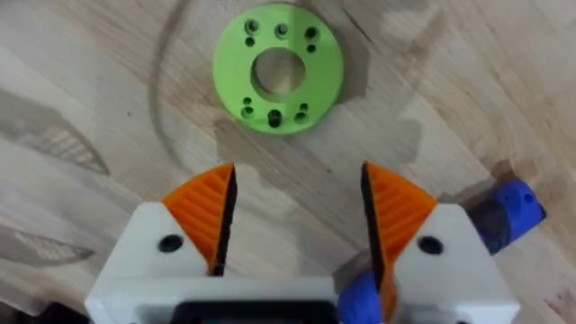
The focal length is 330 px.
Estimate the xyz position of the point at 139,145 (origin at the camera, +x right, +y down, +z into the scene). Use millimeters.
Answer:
(-124, -9, 267)

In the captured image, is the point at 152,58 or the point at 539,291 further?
the point at 539,291

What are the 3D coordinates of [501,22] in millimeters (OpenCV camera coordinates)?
(145, -93, 227)

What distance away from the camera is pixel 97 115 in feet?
0.836

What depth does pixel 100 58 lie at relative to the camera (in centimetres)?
23.5

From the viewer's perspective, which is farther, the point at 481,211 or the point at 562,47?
the point at 481,211

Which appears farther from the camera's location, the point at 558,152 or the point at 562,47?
the point at 558,152

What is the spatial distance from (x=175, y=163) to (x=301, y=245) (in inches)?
5.53

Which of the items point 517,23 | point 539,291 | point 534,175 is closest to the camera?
point 517,23

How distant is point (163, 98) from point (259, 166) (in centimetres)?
9.2

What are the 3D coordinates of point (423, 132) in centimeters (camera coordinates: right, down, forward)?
(10.5, -1.9, 26.4)

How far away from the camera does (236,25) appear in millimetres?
207

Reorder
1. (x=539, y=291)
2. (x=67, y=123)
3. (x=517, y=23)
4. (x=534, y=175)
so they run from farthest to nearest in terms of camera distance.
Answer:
(x=539, y=291)
(x=534, y=175)
(x=67, y=123)
(x=517, y=23)

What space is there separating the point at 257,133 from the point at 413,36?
134 millimetres

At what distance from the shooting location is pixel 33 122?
0.843ft

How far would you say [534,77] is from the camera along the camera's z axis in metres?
0.245

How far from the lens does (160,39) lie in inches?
9.01

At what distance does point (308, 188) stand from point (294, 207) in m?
0.023

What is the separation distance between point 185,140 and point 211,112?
34 mm

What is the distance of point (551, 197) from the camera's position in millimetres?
296

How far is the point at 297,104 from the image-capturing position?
0.232 m

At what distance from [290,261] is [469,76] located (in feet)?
0.745

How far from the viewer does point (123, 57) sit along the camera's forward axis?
0.769ft
